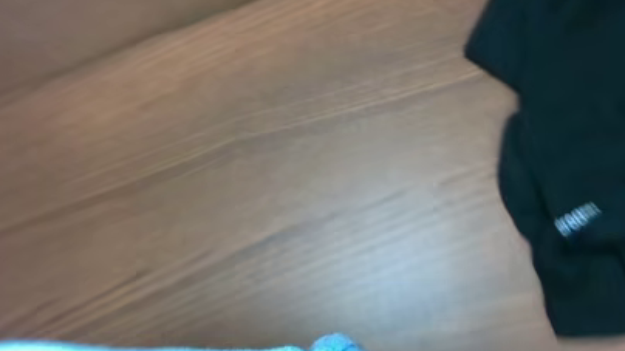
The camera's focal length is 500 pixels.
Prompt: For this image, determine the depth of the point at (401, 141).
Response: Roughly 477 mm

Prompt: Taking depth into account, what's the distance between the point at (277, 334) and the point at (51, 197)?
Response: Roughly 290 mm

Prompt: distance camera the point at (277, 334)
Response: Roughly 446 mm

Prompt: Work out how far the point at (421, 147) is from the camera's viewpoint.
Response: Roughly 471 mm

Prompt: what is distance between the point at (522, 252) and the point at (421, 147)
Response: Roughly 130 mm

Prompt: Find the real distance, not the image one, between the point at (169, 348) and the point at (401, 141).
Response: Roughly 293 mm

